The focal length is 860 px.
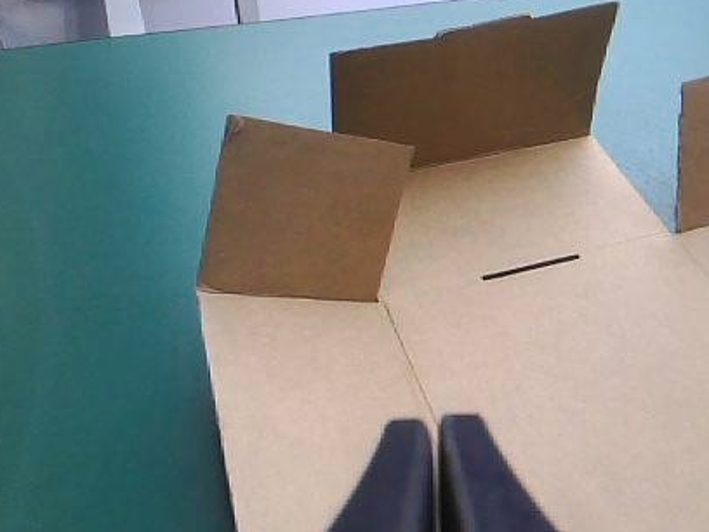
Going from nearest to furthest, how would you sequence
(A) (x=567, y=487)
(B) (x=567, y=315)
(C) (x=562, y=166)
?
1. (A) (x=567, y=487)
2. (B) (x=567, y=315)
3. (C) (x=562, y=166)

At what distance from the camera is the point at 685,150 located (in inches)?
18.91

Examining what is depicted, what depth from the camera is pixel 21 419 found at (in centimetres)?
42.1

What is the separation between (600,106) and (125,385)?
378 millimetres

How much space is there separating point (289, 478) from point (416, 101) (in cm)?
23.4

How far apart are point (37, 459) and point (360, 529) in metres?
0.351

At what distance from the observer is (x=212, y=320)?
17.16 inches

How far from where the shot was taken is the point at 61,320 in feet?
1.543

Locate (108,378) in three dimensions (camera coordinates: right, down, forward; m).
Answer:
(-0.120, 0.055, 0.437)

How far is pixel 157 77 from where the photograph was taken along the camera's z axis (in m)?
0.666

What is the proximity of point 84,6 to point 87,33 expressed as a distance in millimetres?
172

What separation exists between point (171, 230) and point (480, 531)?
18.09 inches

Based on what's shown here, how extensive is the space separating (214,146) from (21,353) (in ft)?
0.658

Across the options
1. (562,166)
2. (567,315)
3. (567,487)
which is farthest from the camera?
(562,166)

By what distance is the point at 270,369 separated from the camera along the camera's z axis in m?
0.423

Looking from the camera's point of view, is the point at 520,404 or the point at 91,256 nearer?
the point at 520,404

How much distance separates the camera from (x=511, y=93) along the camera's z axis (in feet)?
1.702

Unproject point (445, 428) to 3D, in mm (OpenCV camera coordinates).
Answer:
(12, 22, 114)

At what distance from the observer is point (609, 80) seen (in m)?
0.633

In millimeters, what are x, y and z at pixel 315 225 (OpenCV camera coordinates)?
(-20, -21, 436)

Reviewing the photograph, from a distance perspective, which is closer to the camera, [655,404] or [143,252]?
[655,404]

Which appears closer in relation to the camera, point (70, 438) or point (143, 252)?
point (70, 438)

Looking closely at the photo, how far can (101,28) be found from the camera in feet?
7.778
